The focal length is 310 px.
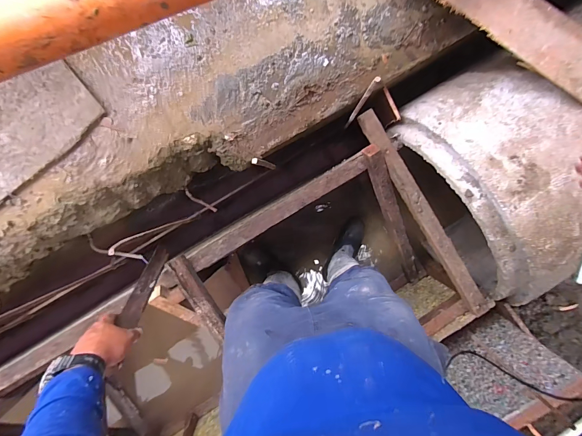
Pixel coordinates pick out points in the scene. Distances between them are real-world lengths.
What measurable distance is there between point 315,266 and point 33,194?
0.941 meters

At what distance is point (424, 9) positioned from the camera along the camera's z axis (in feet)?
2.512

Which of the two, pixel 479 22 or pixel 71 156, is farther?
pixel 71 156

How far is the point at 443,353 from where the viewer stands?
2.182ft

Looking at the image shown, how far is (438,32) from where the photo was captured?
0.784 m

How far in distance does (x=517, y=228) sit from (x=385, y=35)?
59.0 centimetres

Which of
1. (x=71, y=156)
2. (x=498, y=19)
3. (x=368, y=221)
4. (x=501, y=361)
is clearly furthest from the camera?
(x=368, y=221)

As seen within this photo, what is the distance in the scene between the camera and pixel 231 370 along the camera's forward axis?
63.9 centimetres

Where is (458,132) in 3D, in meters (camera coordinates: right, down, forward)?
(0.429, -0.220, 0.754)

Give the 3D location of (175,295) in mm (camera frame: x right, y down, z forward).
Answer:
(-303, 206, 890)

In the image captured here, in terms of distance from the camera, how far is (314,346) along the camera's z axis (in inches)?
16.03

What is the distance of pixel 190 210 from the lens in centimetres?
140.0

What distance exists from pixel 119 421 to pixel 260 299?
0.984 meters

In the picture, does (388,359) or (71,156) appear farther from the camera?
(71,156)

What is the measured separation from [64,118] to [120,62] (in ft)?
0.607

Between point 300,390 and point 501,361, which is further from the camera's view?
point 501,361

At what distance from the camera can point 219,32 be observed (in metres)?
0.772

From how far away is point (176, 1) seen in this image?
431mm

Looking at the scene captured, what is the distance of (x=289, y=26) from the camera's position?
0.773 meters

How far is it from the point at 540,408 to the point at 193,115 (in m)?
1.141

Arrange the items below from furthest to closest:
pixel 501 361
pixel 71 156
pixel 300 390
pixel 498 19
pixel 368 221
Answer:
pixel 368 221
pixel 501 361
pixel 71 156
pixel 498 19
pixel 300 390

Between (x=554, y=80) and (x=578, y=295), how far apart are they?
0.953 meters

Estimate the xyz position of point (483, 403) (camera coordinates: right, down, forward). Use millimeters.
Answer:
(541, 516, 867)
